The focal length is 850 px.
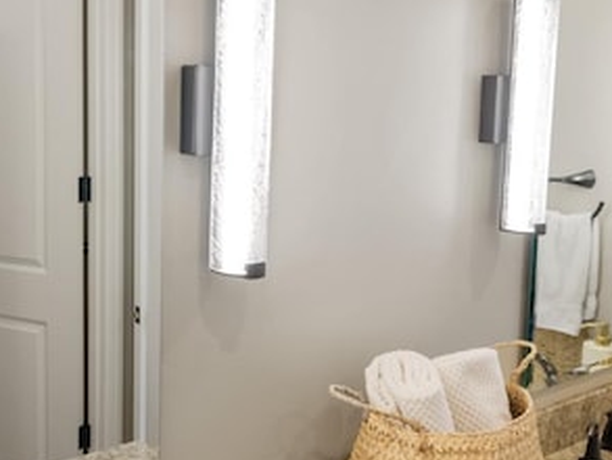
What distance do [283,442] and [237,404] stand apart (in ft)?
0.41

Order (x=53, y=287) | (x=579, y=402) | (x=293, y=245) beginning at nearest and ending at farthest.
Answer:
(x=53, y=287) < (x=293, y=245) < (x=579, y=402)

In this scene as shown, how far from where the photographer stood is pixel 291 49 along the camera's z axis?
1.34 metres

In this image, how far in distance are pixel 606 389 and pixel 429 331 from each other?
2.09 ft

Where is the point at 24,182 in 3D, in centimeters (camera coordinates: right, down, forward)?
(-38, -6, 110)

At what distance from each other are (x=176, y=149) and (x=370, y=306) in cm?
51

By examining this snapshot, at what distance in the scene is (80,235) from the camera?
3.81ft

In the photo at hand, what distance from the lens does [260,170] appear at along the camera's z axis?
1.22 m

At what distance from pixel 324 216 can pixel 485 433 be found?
41 centimetres

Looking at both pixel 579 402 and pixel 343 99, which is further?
pixel 579 402

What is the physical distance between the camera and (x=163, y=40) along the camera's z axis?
3.83 feet

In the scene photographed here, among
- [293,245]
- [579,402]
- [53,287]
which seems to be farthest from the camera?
[579,402]

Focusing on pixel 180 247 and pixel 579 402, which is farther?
pixel 579 402

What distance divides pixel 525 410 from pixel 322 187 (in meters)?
0.48

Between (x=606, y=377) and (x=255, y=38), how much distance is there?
1.35 meters

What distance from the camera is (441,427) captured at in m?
1.35

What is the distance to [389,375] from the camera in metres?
1.37

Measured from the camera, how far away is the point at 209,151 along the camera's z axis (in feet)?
3.97

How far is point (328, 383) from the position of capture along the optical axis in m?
1.48

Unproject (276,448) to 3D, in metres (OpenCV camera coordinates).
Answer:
(-0.05, 0.35, 1.42)

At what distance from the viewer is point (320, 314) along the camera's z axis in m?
1.46

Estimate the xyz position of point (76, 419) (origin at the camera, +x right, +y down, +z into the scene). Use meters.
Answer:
(-0.33, 0.27, 1.20)

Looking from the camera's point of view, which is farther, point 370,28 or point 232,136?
point 370,28
